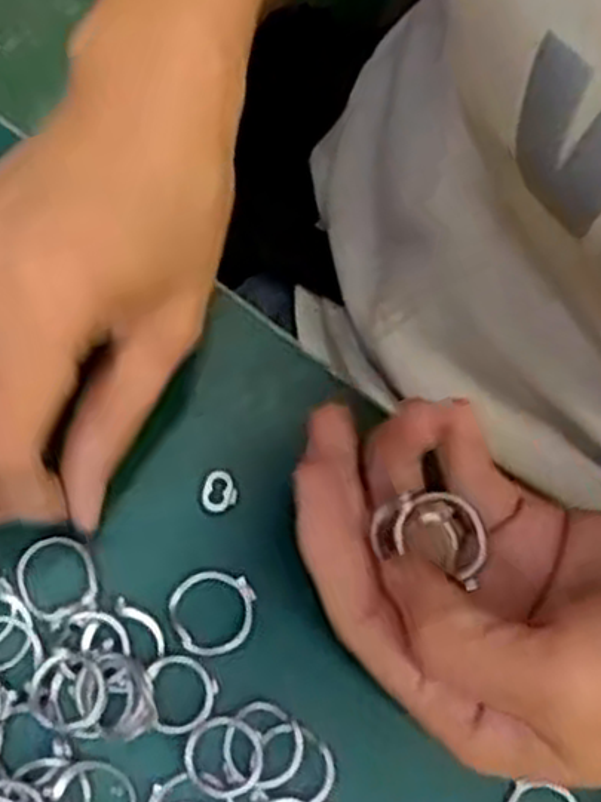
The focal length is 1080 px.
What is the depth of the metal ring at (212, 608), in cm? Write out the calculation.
Endpoints: (167, 612), (255, 612)
Actual size: about 2.3 cm
Size in the image = 255 - 167 = 88 px
Depth = focal length * actual size / size in the image = 1080 * 2.3 / 88 = 28.2 cm
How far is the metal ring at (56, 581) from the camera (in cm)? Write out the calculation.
Endpoints: (14, 577), (97, 578)
Actual size: about 2.2 cm
Size in the image = sqrt((97 - 14)^2 + (578 - 577)^2) = 83 px
Depth = focal length * actual size / size in the image = 1080 * 2.2 / 83 = 28.6 cm
